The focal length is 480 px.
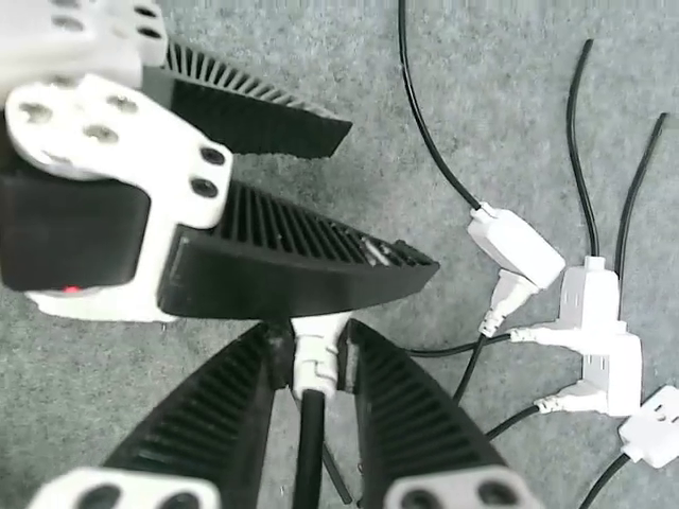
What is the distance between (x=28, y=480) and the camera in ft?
0.77

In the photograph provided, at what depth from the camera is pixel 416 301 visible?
27.4cm

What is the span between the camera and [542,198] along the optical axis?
0.946 ft

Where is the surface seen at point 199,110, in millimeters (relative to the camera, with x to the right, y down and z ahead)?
(-40, -39, 130)

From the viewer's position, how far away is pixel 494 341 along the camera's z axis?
28.4cm

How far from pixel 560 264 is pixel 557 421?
11.6 centimetres

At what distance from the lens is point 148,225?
90 mm

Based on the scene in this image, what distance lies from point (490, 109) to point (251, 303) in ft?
0.72

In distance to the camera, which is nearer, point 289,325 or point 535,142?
point 289,325

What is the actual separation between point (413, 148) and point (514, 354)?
0.466 feet

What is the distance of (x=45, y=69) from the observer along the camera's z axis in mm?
84

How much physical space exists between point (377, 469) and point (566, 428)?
0.28m

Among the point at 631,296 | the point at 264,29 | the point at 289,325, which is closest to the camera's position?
the point at 289,325

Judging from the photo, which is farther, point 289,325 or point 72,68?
point 289,325

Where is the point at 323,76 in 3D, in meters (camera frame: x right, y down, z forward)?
(-0.014, -0.091, 0.246)

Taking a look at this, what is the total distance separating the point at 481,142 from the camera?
27.3cm

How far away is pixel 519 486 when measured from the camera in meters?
0.07

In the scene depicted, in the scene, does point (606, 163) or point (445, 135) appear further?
point (606, 163)

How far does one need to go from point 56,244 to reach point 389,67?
0.21 meters

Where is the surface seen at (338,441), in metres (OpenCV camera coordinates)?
(-0.006, 0.107, 0.274)

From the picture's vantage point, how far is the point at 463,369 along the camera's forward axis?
288 millimetres

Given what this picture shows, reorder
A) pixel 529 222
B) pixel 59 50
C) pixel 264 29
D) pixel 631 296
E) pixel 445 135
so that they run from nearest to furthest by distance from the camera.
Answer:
pixel 59 50
pixel 264 29
pixel 445 135
pixel 529 222
pixel 631 296

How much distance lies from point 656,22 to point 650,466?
280mm
